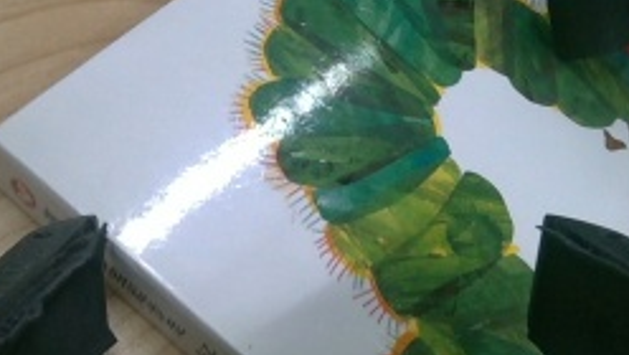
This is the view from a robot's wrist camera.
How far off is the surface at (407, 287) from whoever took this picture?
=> 11.4 cm
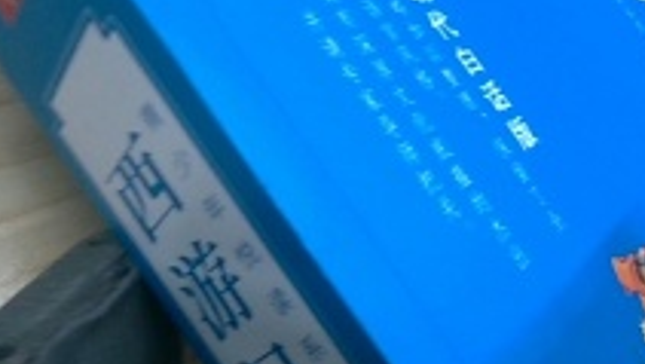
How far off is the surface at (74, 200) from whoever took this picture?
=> 11.0 cm
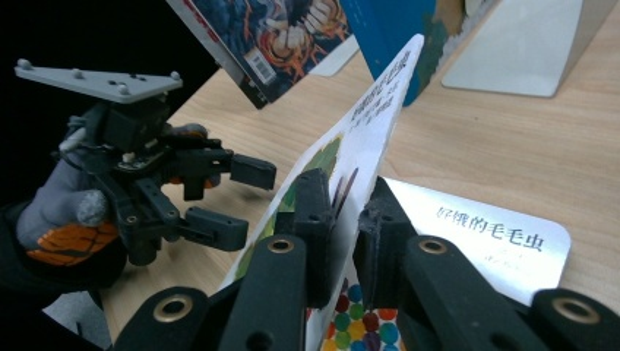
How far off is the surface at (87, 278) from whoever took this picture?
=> 30.8 cm
